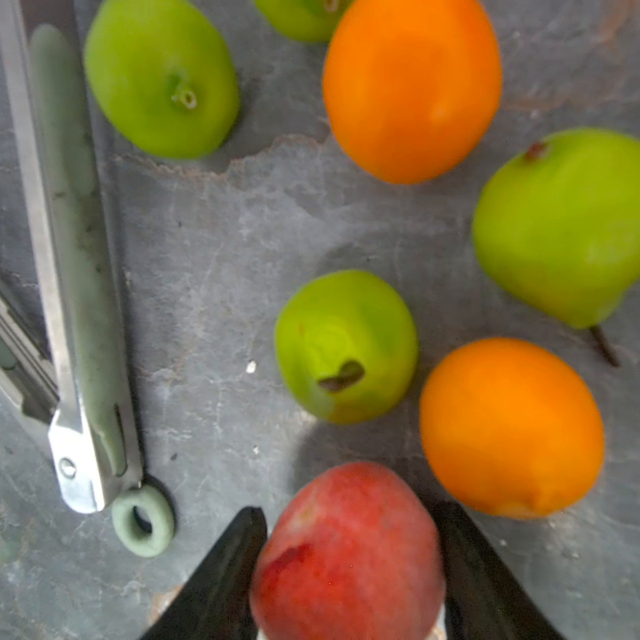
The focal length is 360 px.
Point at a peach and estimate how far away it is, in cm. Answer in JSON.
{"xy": [348, 572], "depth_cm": 6.8}
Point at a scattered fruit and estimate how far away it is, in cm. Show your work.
Position in the image: (412, 83)
Endpoints: (323, 91), (501, 91)
Span in pixels = 501 - 323 = 178 px
Physical span: about 3.2 cm
Distance from the camera = focal length * physical span / span in pixels = 360 * 3.2 / 178 = 6.5 cm
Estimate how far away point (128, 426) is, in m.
0.115
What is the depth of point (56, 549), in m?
0.144
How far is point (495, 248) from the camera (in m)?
0.064
